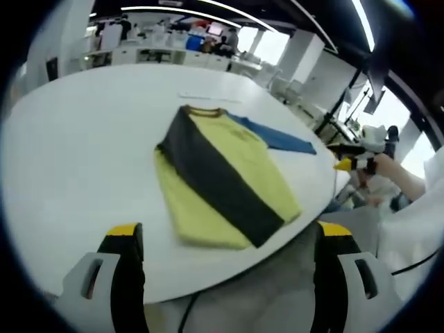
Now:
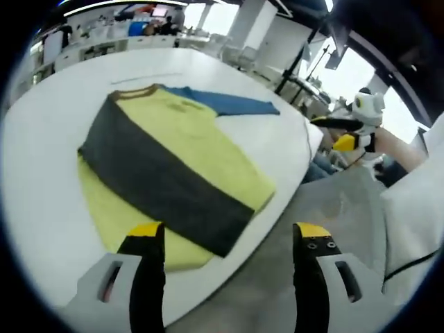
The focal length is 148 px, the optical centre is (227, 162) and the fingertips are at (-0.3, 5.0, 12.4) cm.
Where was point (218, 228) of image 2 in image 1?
[257, 226]
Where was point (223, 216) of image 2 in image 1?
[261, 219]
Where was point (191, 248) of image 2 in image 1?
[238, 235]
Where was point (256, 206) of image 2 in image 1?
[287, 218]
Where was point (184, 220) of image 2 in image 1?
[236, 214]
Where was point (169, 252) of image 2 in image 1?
[223, 233]
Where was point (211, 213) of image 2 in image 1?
[254, 215]
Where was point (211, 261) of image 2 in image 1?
[249, 248]
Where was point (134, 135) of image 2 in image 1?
[205, 148]
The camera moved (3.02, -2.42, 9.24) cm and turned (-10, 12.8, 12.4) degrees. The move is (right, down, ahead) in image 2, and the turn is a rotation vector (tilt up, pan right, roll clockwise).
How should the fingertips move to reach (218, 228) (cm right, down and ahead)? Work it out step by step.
In image 1: (257, 226)
Lens distortion: small
Without the rotation = (257, 226) rotated by (10, -12.8, -12.4) degrees = (232, 192)
Shift in y = 192 - 228 = -36 px
Pixels from centre = 192 - 162 = 30 px
Depth = (focal length * move down - pixels from centre * move ahead) / shift = (148 * (-2.42) - 30 * 9.24) / (-36) = (-358.16 - 277.2) / (-36) = -635.36 / (-36) = 17.6 cm
Right of the camera: about -1.2 cm
Down from the camera: about 8.5 cm
Offset = (right, down, depth) - fingertips = (-1.2, 8.5, 17.6) - (-0.3, 5.0, 12.4) = (-0.9, 3.5, 5.2) cm
Between the fingers? no
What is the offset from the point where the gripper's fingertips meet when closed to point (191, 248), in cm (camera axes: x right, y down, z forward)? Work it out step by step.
In image 1: (238, 235)
Lens distortion: too large to triangulate
Estimated depth: about 15.4 cm
Right of the camera: about -4.4 cm
Down from the camera: about 10.5 cm
Offset = (right, down, depth) - fingertips = (-4.4, 10.5, 15.4) - (-0.3, 5.0, 12.4) = (-4.1, 5.5, 3.0) cm
Between the fingers? no
